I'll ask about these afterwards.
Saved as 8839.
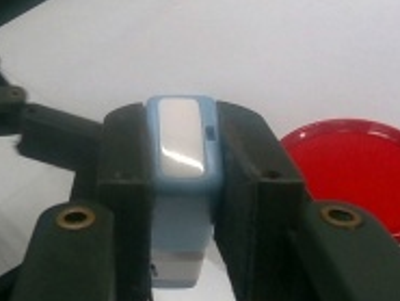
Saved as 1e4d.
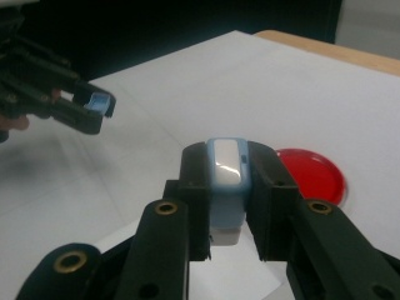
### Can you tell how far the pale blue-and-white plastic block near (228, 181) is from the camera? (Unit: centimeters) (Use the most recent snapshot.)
7.9

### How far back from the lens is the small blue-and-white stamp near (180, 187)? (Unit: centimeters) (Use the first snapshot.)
8.8

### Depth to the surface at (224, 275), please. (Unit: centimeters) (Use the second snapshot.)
18.8

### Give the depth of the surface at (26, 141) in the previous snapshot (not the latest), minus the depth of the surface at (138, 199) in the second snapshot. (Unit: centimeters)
-7.9

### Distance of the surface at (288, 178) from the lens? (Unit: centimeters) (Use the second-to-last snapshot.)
7.6

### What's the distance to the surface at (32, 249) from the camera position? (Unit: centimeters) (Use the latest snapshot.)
22.7

